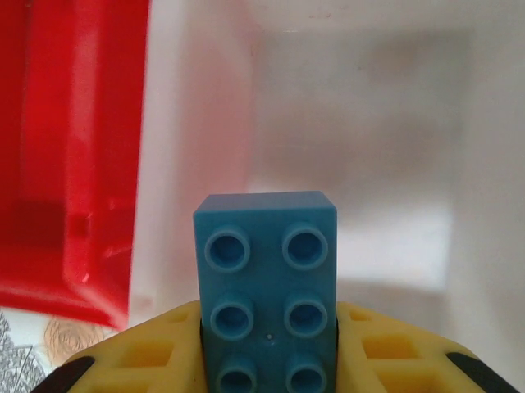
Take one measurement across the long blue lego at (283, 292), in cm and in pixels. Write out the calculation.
Physical size ≈ 2.9 cm
Edges: (200, 293), (334, 292)
Size in the image = √((334 - 200)² + (293 - 292)²) = 134 px
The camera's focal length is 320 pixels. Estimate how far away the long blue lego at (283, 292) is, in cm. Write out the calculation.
Depth = focal length × physical size / size in the image = 320 × 2.9 / 134 = 6.9 cm
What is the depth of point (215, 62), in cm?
16.4
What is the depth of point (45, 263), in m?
0.150
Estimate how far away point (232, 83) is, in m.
0.162
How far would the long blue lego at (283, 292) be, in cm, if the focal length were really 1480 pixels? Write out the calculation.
Depth = focal length × physical size / size in the image = 1480 × 2.9 / 134 = 32.0 cm
